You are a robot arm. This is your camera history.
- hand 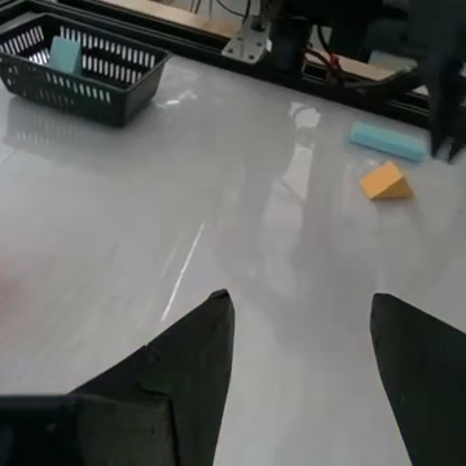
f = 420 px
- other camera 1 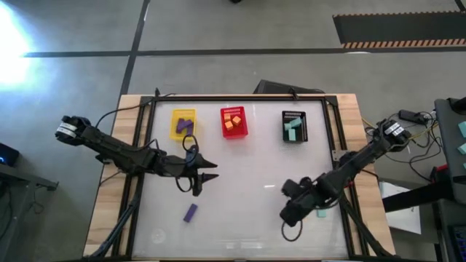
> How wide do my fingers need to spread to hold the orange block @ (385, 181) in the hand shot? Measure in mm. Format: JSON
{"answer_mm": 45}
